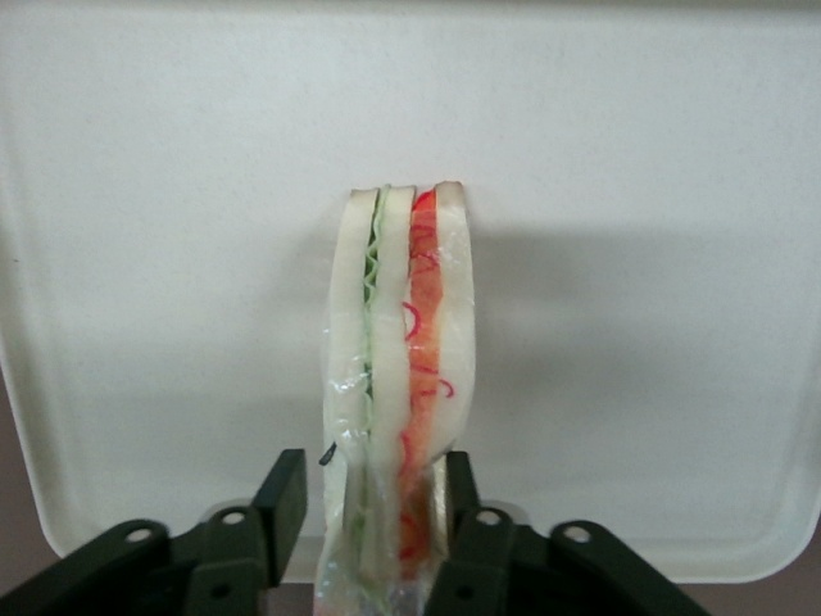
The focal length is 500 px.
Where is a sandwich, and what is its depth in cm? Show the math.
Pixel: (398, 333)
Opposite edges: (324, 395), (471, 402)
Size in the image = sqrt((471 - 324)^2 + (402 - 395)^2) = 147 px
True size: about 4.7 cm
Depth = focal length * true size / size in the image = 500 * 4.7 / 147 = 16.0 cm
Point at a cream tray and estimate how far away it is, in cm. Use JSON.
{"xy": [154, 256], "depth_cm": 21.1}
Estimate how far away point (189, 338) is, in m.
0.222
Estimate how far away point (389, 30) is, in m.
0.185
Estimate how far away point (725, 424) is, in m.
0.237
